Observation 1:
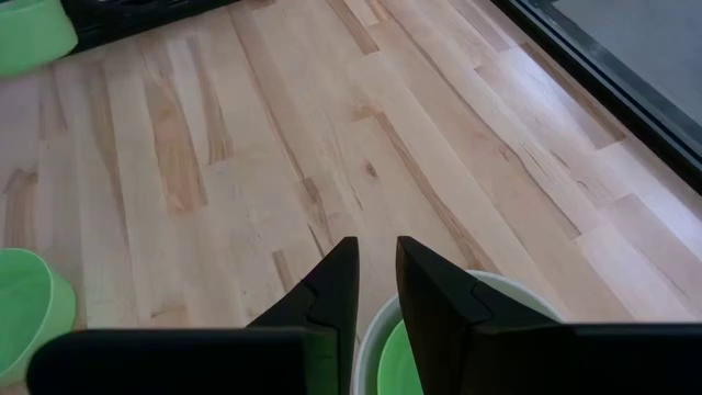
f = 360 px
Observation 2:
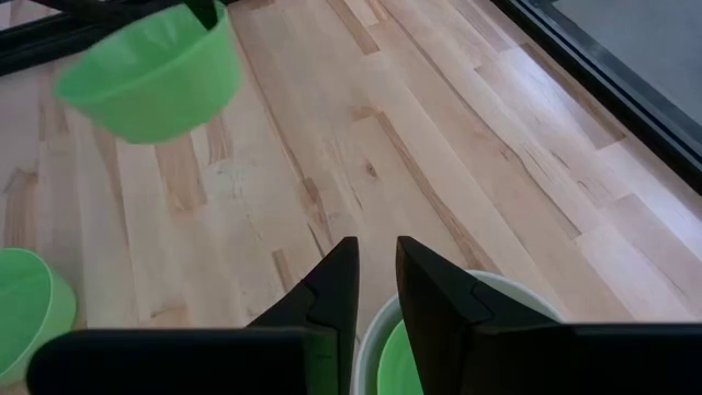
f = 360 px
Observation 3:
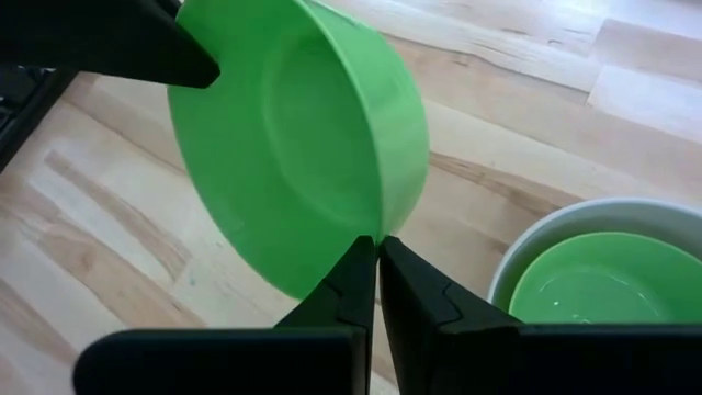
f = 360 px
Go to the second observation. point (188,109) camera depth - 213 mm.
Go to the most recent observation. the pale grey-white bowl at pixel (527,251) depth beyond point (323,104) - 54 mm.
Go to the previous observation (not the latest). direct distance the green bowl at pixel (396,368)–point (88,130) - 456 mm.
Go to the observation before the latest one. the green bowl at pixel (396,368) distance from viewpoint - 245 mm.
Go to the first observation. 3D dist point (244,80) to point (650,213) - 477 mm.
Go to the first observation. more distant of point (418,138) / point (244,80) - Point (244,80).
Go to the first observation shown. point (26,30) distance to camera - 315 mm.
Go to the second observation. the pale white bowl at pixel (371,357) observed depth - 242 mm.
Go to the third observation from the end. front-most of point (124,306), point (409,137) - Point (124,306).
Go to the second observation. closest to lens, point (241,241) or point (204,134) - Point (241,241).
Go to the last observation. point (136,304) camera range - 321 mm.
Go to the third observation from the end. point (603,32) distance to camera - 443 mm.
